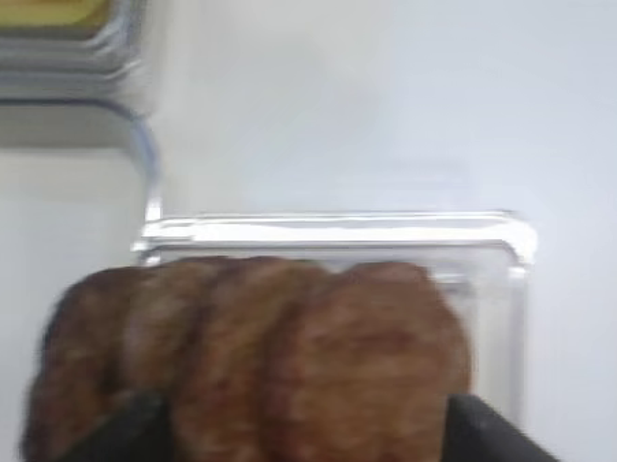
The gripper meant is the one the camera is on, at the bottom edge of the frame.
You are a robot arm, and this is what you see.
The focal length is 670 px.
Operator: Is the patties at (270, 390) at a distance of less than 5 centimetres from the tips of the gripper fingers?
Robot: nope
